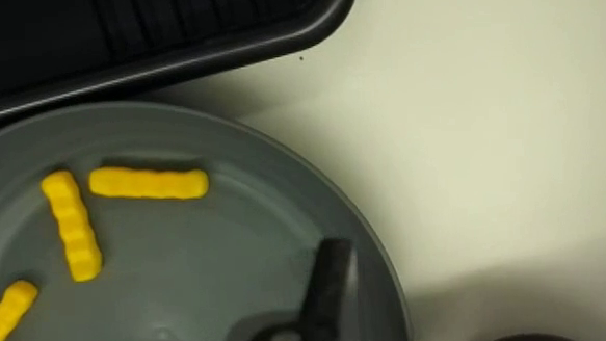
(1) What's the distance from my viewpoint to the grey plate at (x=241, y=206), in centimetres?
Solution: about 39 centimetres
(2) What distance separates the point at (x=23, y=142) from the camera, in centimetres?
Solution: about 37 centimetres
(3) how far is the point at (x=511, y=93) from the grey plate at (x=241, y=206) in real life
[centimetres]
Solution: about 14 centimetres
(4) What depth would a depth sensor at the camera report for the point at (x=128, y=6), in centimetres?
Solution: about 37 centimetres
